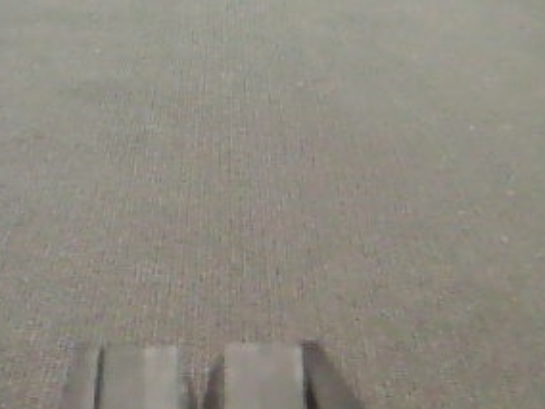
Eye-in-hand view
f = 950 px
(1) Depth ordering question: the spot at (16, 121) in front of the spot at (91, 0) relative to the camera?
Solution: yes
(2) The spot at (496, 288) vs the spot at (150, 20): is the first one farther from the camera?
Solution: no
(3) More than 200 millimetres between the camera and the spot at (175, 93)?
Solution: yes
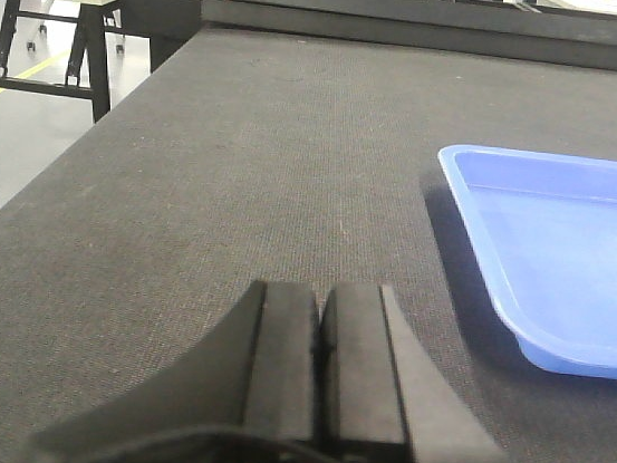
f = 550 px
(4) Depth ordering question: the spot at (462, 103) in front of the spot at (73, 1) relative to the camera?
Solution: yes
(5) The spot at (28, 415) vs the blue tray @ (580, 254): is the first one farther from the camera?
Solution: no
(6) More than 600 millimetres between the camera and the spot at (524, 48)?
Solution: yes
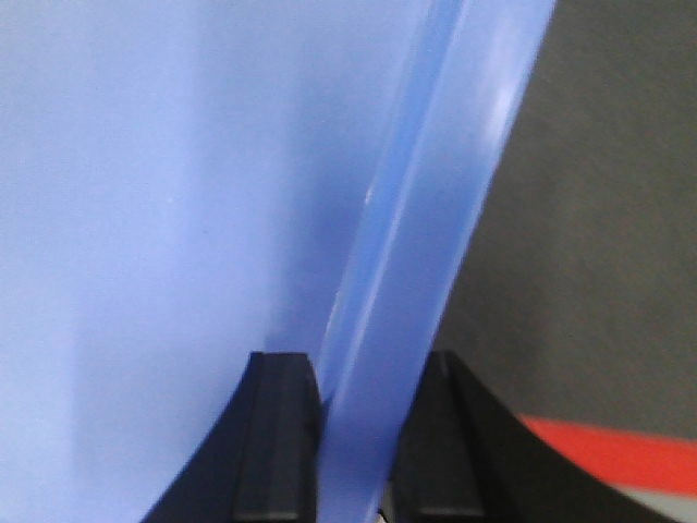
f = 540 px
(7) Depth ordering question: the spot at (291, 37) in front of the spot at (623, 179) relative to the camera?
Solution: yes
(8) The spot at (332, 242) vs the spot at (514, 501): is the first one farther from the camera?
Solution: yes
(9) More than 180 millimetres between the camera and the tray floor @ (153, 185)?
Solution: no
